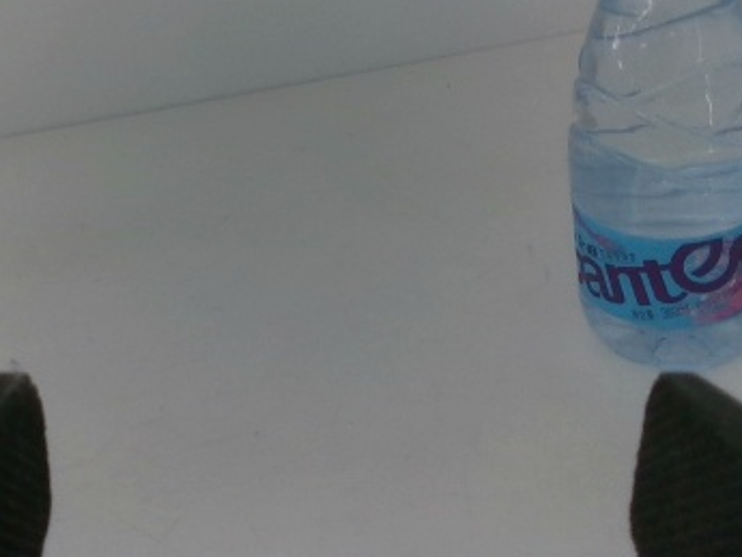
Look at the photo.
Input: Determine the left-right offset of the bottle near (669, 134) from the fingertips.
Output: Right by 110 mm
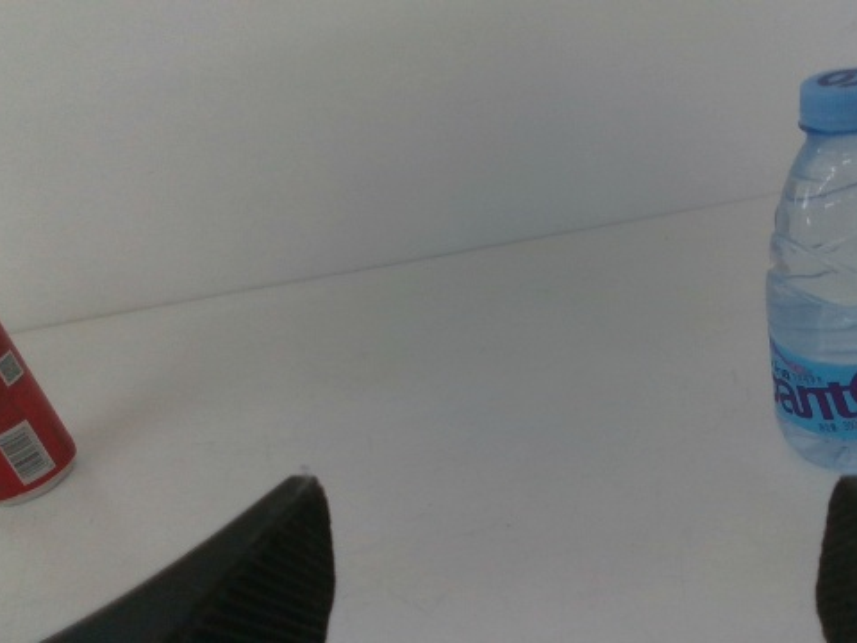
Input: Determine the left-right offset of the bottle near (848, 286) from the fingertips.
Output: Right by 111 mm
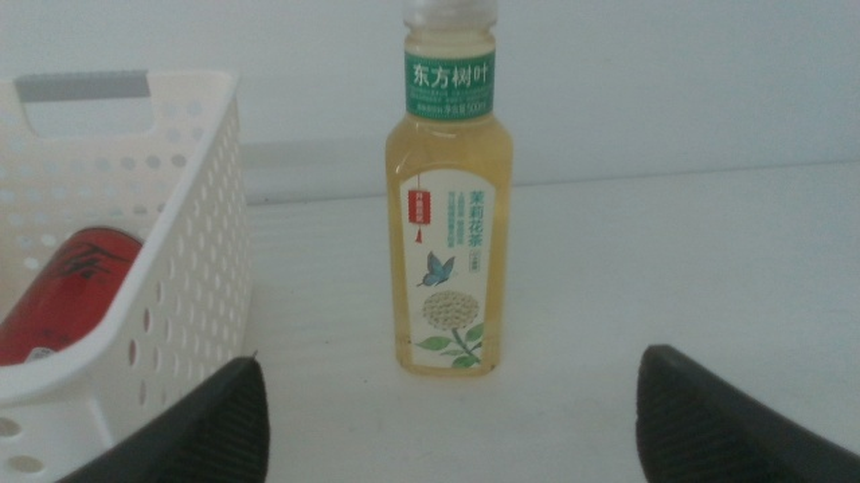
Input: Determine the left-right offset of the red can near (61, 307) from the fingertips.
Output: Left by 182 mm
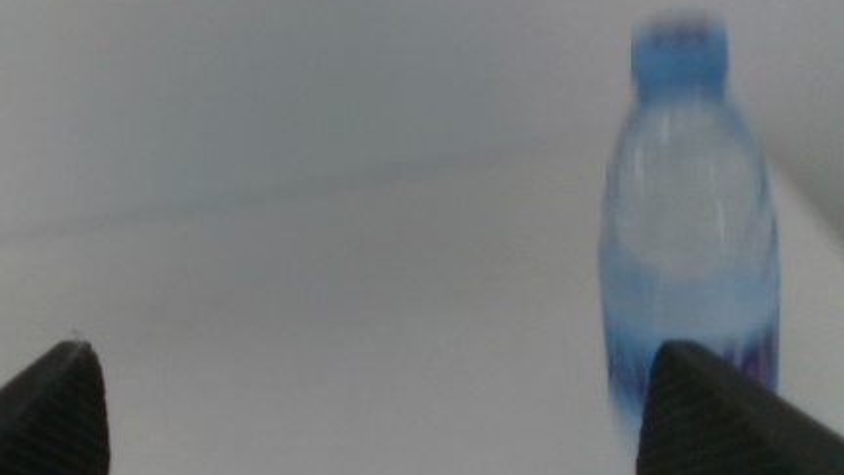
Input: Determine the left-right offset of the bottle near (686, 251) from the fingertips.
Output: Right by 119 mm
